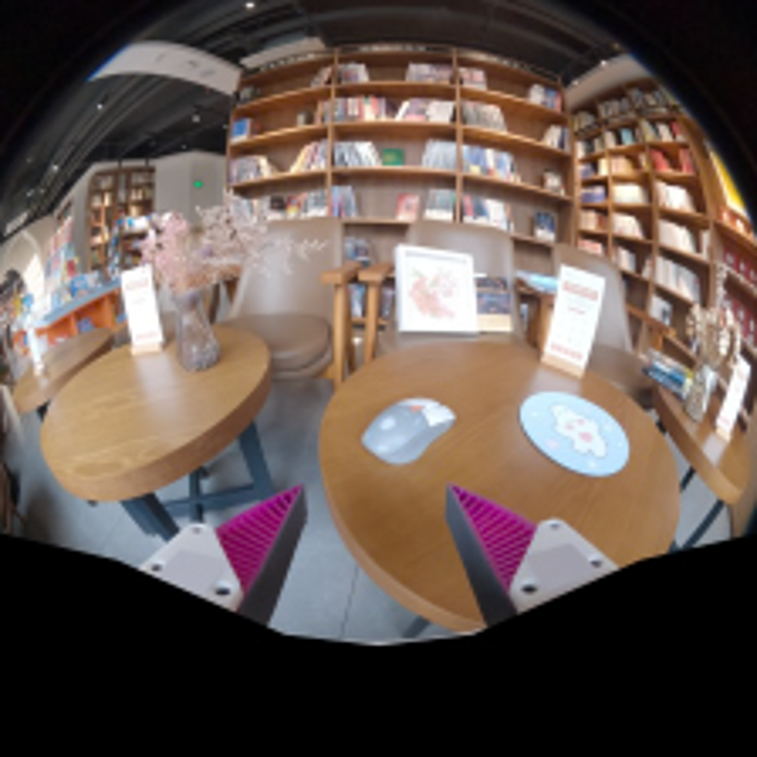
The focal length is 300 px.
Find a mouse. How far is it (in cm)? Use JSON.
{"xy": [407, 430], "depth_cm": 32.4}
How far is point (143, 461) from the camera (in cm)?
26.9
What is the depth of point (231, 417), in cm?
38.3
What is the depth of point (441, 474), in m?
0.307
